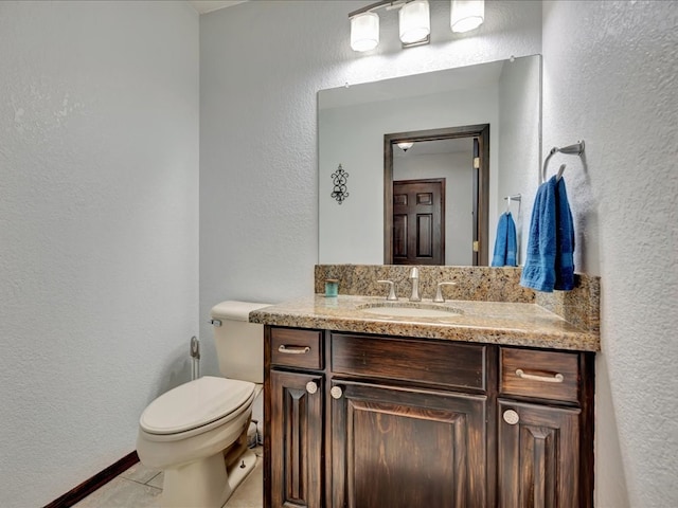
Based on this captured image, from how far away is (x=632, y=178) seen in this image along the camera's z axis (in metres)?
0.80

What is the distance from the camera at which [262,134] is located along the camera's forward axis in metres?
2.00

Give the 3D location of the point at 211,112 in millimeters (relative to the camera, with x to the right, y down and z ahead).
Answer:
(-781, -865, 2133)

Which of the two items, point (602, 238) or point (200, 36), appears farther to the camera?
point (200, 36)

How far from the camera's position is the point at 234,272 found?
2080 millimetres

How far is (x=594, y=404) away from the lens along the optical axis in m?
0.98

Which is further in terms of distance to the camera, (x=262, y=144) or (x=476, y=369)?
(x=262, y=144)

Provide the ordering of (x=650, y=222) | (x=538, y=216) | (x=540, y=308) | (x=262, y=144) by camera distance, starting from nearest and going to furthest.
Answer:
1. (x=650, y=222)
2. (x=538, y=216)
3. (x=540, y=308)
4. (x=262, y=144)

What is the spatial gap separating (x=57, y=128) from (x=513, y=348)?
1.91 metres

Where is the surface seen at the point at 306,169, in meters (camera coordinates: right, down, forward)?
(-0.18, -0.46, 1.90)

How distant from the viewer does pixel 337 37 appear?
184 cm

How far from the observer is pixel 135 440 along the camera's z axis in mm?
1805

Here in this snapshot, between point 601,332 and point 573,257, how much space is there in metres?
0.28

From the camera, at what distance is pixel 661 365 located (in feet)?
2.26

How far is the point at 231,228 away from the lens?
2082mm

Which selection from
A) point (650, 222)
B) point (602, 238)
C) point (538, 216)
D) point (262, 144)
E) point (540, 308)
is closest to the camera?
point (650, 222)

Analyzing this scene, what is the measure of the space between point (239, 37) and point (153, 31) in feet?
1.51

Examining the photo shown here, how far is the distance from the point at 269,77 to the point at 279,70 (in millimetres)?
69

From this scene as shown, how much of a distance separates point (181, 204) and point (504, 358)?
1841 mm

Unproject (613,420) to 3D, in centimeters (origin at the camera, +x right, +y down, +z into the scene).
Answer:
(69, 42, 88)

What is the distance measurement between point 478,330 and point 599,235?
1.42 ft

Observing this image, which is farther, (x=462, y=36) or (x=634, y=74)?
(x=462, y=36)

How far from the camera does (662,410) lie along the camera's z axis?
69 centimetres
